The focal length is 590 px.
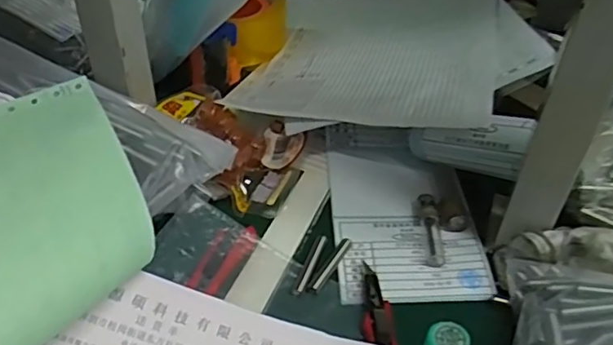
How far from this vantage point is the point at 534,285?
0.345 meters

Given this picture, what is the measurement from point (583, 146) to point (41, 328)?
0.926 feet

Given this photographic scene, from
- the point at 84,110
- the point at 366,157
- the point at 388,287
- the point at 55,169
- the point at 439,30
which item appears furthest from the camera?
the point at 439,30

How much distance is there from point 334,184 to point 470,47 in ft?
0.549

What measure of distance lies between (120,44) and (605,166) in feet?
1.124

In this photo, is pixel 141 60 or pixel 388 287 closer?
pixel 388 287

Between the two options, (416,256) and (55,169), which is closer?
(55,169)

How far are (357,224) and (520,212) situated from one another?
0.110 m

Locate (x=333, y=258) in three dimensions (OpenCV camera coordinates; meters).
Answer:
(0.018, 0.057, 0.388)

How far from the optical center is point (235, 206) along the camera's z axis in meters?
0.425

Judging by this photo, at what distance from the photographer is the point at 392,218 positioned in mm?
421

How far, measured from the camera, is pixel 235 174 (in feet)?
1.405

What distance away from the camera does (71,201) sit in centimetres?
28.3

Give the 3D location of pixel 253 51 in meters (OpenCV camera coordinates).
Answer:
(-0.052, -0.118, 0.575)

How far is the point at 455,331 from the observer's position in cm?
28.5

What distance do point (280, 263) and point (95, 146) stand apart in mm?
142

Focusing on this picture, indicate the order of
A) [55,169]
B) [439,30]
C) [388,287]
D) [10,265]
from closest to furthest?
1. [10,265]
2. [55,169]
3. [388,287]
4. [439,30]

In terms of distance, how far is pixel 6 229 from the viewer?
0.867ft

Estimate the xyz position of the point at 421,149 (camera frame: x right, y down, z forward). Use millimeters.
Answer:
(88, -17, 447)

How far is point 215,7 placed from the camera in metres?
0.444

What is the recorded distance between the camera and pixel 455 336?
0.283 m

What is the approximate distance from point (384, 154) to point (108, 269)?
0.843 feet

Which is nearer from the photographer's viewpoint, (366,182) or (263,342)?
(263,342)
